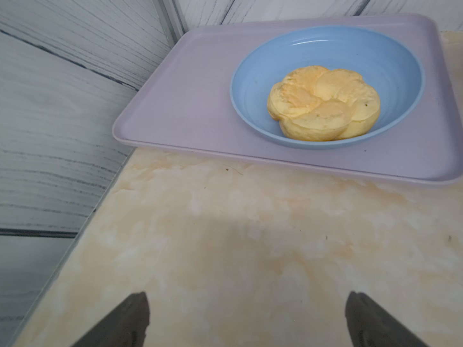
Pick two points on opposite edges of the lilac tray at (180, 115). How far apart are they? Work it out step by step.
Actual span ≈ 36.4 cm
Edge pixels: (154, 72), (456, 103)
Apparent span = √((456 - 154)² + (103 - 72)²) = 304 px
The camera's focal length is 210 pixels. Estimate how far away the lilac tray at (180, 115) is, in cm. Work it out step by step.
Distance from the camera = focal length × actual span / apparent span = 210 × 36.4 / 304 = 25.1 cm
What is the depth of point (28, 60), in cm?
21.3
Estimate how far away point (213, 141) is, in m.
0.24
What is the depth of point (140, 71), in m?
0.34
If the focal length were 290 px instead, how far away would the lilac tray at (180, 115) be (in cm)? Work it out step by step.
Distance from the camera = focal length × actual span / apparent span = 290 × 36.4 / 304 = 34.7 cm
